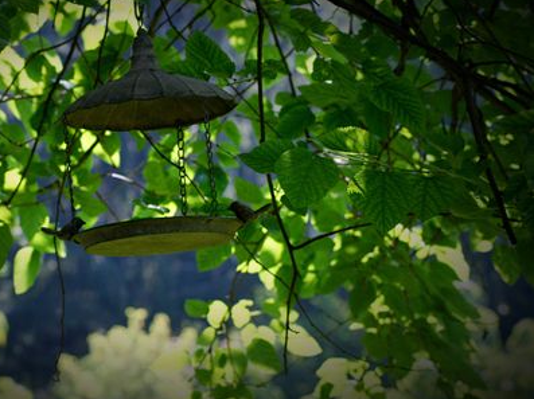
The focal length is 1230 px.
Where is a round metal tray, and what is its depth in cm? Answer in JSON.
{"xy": [158, 235], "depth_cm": 159.9}
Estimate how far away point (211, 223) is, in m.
1.628
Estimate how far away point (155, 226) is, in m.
1.594
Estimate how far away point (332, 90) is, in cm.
183.2
